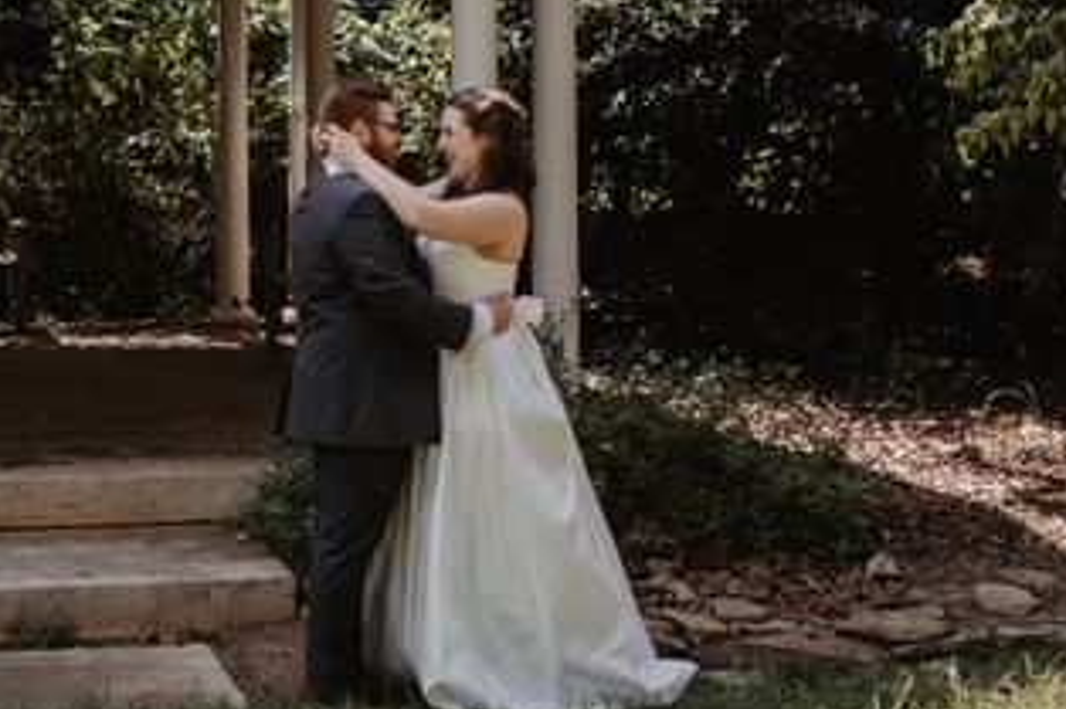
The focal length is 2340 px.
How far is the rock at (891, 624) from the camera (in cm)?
806.2
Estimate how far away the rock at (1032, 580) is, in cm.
893.0
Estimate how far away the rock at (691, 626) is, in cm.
811.7
